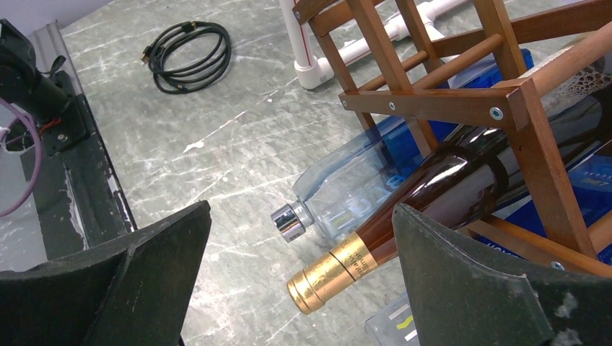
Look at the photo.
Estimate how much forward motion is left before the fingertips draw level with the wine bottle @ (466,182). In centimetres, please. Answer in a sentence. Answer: Along the tool axis, the wine bottle @ (466,182) sits beyond the tool tip by 5.1 cm.
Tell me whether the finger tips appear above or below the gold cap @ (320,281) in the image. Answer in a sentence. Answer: The finger tips appear above the gold cap @ (320,281) in the image.
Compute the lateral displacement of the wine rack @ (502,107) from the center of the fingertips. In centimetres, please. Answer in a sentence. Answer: The side-to-side move that centers the gripper on the wine rack @ (502,107) is 10.0 cm right.
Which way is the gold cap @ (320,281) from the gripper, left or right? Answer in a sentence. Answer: To line up with the gold cap @ (320,281), the gripper must shift right.
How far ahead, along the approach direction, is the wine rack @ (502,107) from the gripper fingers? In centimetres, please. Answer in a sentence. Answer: The approach-axis offset between the TCP and the wine rack @ (502,107) is 4.1 cm.
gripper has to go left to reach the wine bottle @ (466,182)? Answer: No
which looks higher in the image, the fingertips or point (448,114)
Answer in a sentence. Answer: Point (448,114) is higher in the image.
